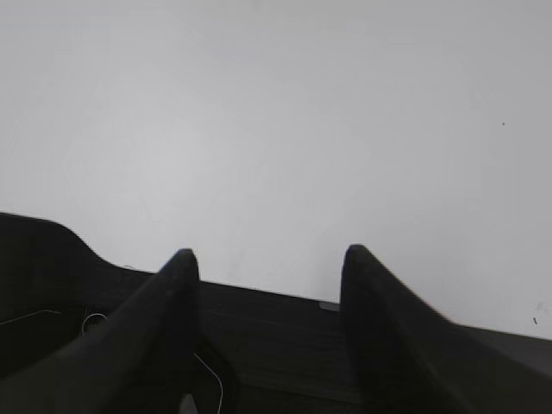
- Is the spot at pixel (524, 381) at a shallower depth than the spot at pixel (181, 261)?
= yes
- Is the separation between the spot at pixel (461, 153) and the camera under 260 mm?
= no
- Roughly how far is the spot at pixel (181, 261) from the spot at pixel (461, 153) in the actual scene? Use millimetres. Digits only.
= 278
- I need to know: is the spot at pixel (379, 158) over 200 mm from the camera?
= yes
